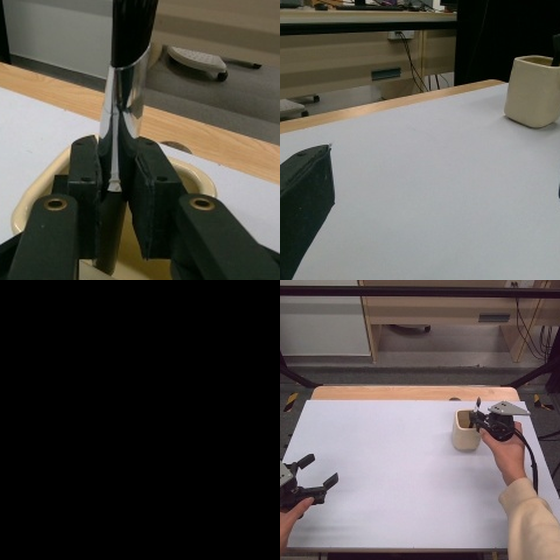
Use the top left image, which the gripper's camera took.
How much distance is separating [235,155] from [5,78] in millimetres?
377

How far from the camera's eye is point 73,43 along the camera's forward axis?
4.956 ft

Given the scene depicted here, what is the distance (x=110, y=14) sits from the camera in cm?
135.3

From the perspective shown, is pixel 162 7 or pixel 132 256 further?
pixel 162 7

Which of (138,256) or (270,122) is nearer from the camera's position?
(138,256)

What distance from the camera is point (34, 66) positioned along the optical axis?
1.634 meters

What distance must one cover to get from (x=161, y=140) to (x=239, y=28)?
3.385ft

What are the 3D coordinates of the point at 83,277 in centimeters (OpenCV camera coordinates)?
(-1.8, 4.4, 8.8)

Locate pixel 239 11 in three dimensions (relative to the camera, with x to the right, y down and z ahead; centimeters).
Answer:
(37.8, -50.4, 118.4)

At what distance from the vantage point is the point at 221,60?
1800 mm

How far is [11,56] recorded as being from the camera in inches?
66.91

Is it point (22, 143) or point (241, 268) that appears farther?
point (22, 143)

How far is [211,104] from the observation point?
161.6 centimetres

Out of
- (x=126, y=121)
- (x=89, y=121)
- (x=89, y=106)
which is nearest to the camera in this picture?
(x=126, y=121)

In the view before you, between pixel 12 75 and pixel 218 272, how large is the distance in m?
0.499

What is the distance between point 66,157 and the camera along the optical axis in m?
0.145

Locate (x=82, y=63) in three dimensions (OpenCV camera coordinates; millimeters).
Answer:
(-328, -431, 1568)

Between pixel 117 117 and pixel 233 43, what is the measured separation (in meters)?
1.312

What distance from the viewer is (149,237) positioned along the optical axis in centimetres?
7.8

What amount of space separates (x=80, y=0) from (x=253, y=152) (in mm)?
1286

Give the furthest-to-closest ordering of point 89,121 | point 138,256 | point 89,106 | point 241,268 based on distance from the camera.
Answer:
point 89,106, point 89,121, point 138,256, point 241,268

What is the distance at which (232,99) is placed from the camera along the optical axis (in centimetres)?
167.7

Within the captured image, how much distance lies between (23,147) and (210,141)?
23.2 cm
